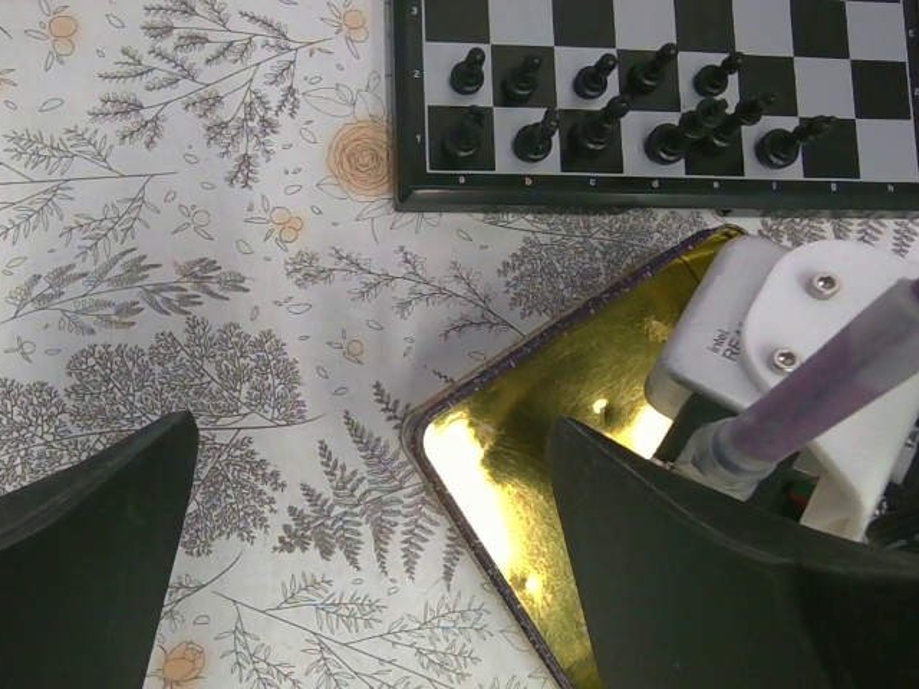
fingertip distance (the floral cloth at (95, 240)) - 8 inches.
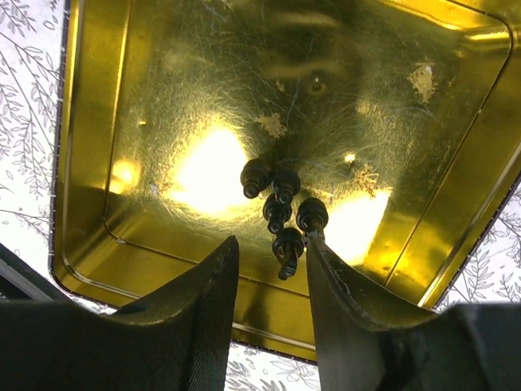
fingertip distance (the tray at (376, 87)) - 3 inches.
